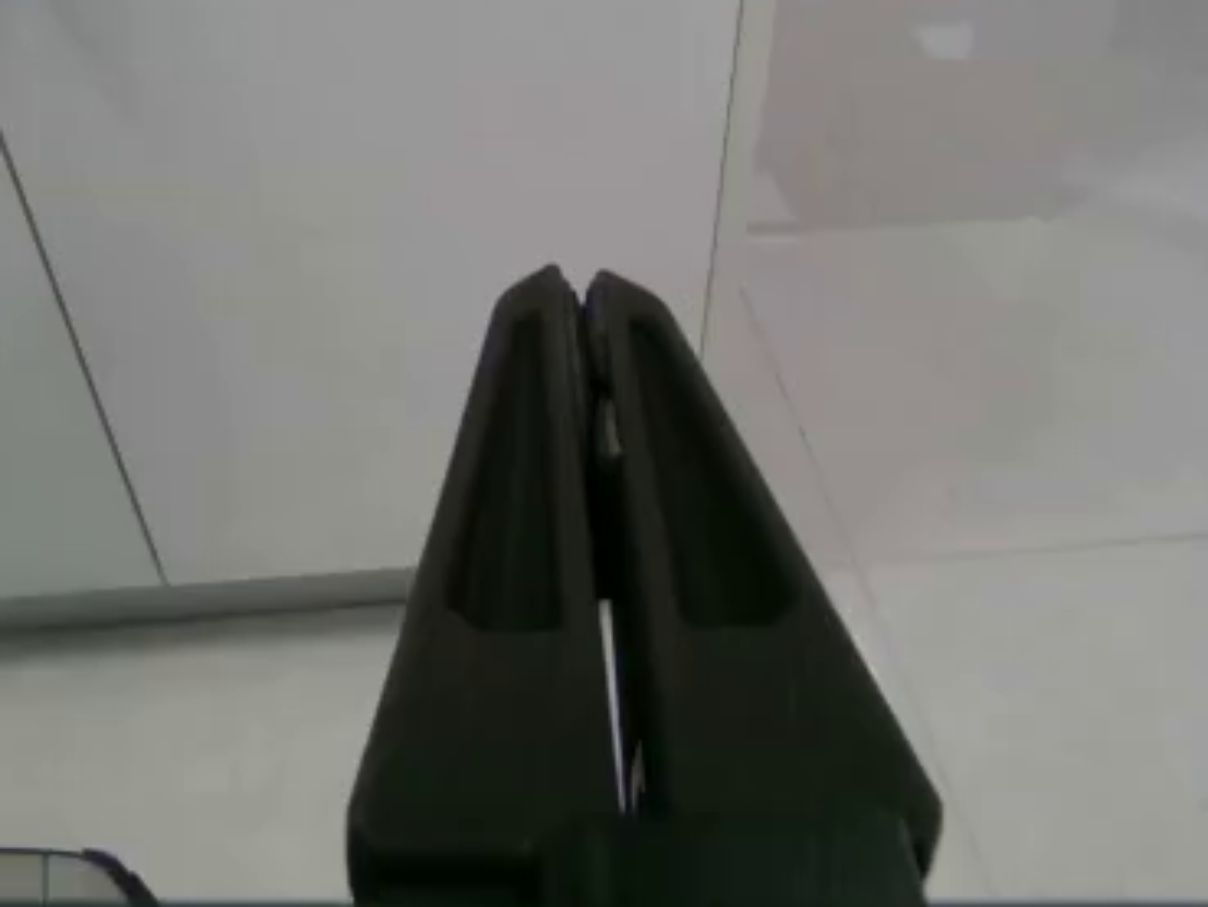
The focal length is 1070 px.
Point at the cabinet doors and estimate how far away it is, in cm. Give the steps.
Location: (283, 139)
Endpoints: (14, 162), (715, 162)
Apparent size = 715 - 14 = 701 px
True size: about 37.8 cm
Depth = focal length * true size / apparent size = 1070 * 37.8 / 701 = 57.7 cm
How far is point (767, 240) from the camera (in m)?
1.208
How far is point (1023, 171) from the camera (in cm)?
128.3
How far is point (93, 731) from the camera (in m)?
0.816
